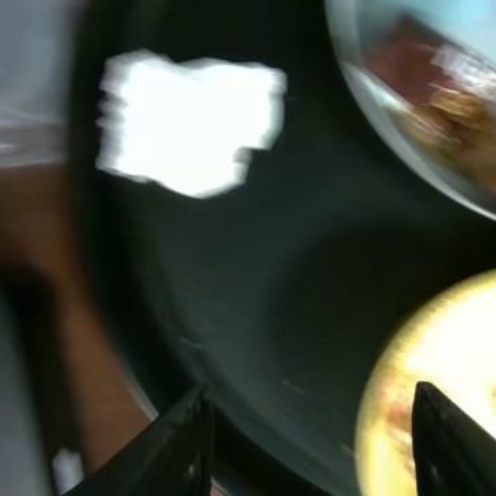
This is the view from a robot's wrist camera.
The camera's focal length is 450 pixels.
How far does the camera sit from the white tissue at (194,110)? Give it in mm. 186 millimeters
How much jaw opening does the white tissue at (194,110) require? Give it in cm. 7.0 centimeters
